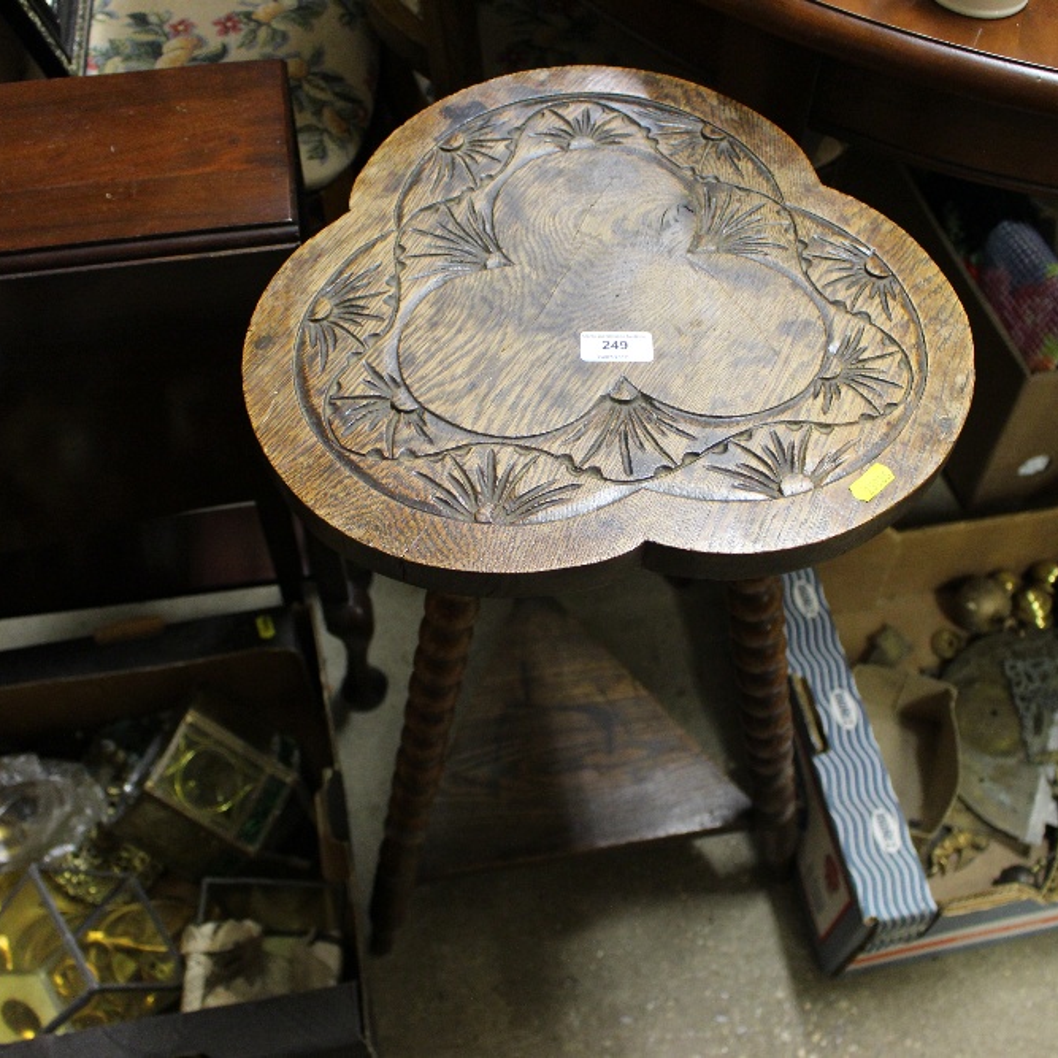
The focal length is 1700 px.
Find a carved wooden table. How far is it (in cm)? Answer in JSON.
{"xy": [600, 379], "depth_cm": 90.0}
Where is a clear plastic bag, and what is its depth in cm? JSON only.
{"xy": [24, 814], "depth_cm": 115.7}
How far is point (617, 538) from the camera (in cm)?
85.7
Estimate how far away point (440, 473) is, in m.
0.869
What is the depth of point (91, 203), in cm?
98.1
